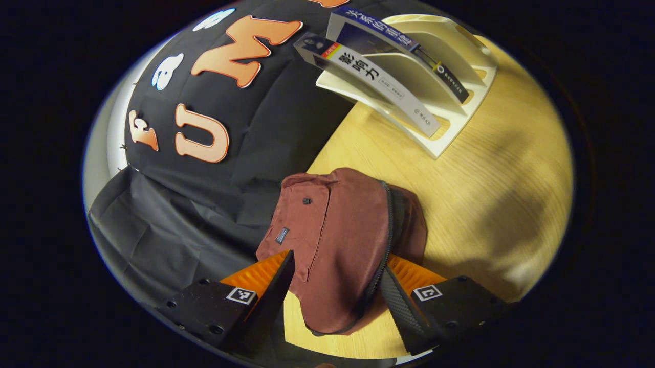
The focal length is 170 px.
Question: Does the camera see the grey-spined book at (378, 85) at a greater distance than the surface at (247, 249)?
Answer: No.

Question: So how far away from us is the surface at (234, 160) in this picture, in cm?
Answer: 56.3

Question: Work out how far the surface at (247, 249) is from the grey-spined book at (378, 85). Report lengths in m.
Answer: 0.754

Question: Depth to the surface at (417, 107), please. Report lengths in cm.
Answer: 13.2

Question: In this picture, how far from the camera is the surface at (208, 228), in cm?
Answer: 57.5

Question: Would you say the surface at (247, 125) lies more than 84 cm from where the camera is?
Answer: No.

